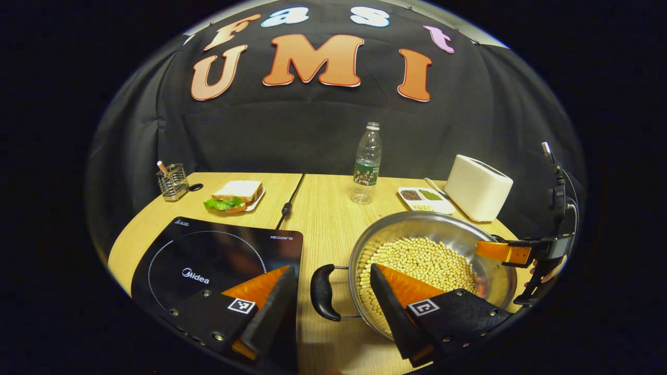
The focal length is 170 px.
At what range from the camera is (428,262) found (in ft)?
0.76

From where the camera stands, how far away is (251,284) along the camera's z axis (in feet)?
0.32

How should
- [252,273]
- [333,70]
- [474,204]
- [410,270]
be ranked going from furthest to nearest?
[333,70] → [474,204] → [410,270] → [252,273]

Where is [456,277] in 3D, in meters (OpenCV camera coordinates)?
(0.212, 0.174, 0.189)

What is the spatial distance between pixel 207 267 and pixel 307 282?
152mm

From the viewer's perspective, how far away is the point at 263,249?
0.21 metres

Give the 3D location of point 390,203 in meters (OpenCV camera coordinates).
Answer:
(0.160, 0.048, 0.452)

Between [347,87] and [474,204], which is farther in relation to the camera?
[347,87]

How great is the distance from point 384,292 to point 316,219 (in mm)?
284

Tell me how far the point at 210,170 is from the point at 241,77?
0.53 meters

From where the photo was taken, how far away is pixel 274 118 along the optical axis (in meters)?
0.57

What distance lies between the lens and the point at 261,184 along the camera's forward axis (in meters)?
0.44

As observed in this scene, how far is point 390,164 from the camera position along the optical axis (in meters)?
0.70

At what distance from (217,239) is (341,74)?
674 mm

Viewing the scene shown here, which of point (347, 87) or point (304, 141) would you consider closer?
point (347, 87)

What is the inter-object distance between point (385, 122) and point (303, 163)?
0.39 metres

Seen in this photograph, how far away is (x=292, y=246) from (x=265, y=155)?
546mm

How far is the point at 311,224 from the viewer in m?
0.35

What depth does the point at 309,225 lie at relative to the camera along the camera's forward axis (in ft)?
1.14

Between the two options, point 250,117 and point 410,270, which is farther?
point 250,117

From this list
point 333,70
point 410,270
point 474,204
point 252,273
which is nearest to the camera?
point 252,273

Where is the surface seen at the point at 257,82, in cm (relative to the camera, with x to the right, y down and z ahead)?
(-30.0, -47.5, 46.9)

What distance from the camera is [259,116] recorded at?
557 millimetres
